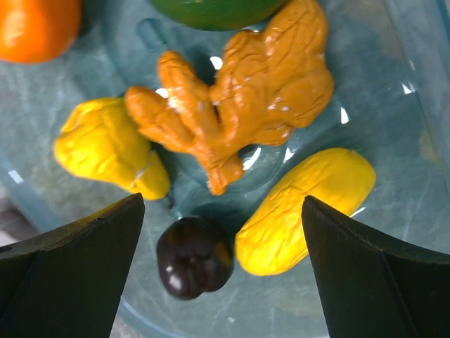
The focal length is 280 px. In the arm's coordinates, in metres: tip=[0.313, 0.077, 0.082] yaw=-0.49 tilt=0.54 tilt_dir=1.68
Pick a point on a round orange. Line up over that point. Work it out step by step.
Round orange: pixel (39, 29)
Spot straight below the gripper: (246, 165)
Offset right in the image ≈ -0.122 m
Offset up in the image ≈ 0.086 m
Image right, in the arm's axes = (cos(yaw), sin(yaw)) = (cos(-0.49), sin(-0.49)) = (0.882, -0.471)
Image up, in the arm's axes = (-sin(yaw), cos(yaw)) = (0.471, 0.882)
Move = offset right × image right + offset up × image up = -0.122 × (0.882, -0.471) + 0.086 × (0.471, 0.882) = (-0.067, 0.133) m
Target = tip + move = (0.313, 0.077) + (-0.067, 0.133) = (0.246, 0.210) m
Length of the move = √((-0.067)² + 0.133²) = 0.149 m
Lined up before the move (within 0.02 m)? 0.149 ≥ 0.02, so no
